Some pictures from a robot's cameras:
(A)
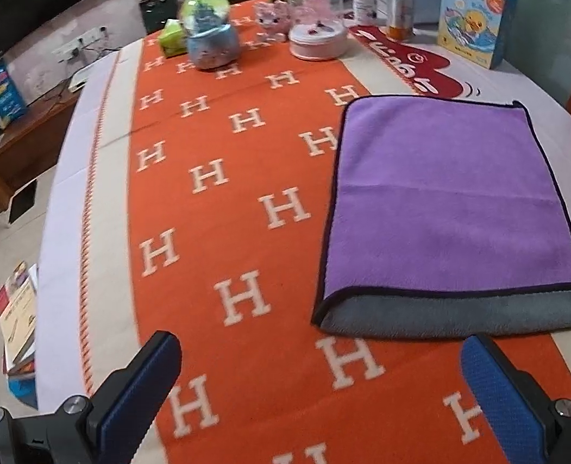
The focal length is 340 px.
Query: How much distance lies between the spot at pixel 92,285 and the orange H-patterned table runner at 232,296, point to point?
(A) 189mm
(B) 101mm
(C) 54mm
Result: (A) 189mm
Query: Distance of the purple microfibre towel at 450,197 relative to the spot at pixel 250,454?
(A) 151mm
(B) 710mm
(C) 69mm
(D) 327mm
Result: (D) 327mm
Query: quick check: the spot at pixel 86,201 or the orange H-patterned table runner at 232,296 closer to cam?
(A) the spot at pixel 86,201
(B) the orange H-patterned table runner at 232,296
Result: (B) the orange H-patterned table runner at 232,296
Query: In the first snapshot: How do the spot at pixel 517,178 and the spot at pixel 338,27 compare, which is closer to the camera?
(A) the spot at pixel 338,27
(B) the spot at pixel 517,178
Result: (B) the spot at pixel 517,178
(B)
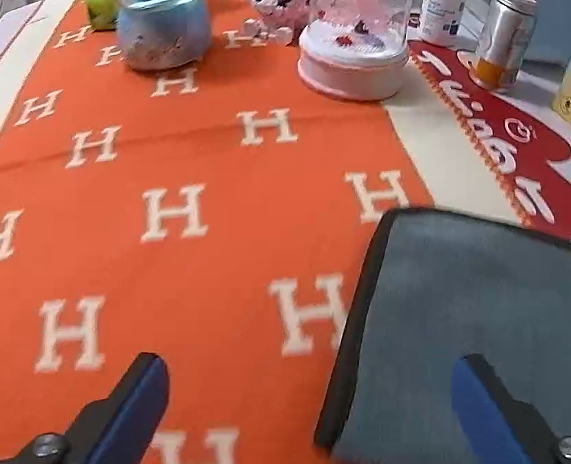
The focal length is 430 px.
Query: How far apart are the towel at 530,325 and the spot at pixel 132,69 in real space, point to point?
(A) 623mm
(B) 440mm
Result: (B) 440mm
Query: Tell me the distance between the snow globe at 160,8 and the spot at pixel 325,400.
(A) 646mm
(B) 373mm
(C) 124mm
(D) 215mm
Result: (B) 373mm
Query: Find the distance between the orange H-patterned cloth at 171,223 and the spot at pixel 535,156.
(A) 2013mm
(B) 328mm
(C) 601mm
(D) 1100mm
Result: (B) 328mm
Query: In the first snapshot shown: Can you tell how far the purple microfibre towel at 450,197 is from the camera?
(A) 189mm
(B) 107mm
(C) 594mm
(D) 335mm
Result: (D) 335mm
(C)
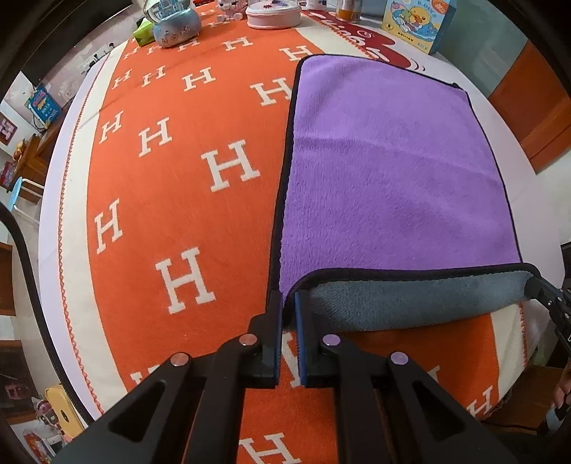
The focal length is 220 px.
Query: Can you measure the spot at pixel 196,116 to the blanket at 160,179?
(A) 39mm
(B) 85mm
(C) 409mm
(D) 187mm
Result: (B) 85mm
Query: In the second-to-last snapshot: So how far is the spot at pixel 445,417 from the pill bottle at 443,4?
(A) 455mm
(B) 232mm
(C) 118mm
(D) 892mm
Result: (A) 455mm
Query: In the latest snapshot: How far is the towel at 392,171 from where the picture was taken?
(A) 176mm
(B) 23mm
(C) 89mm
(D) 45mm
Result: (A) 176mm
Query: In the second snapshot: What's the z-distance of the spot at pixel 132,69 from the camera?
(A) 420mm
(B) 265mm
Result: (A) 420mm
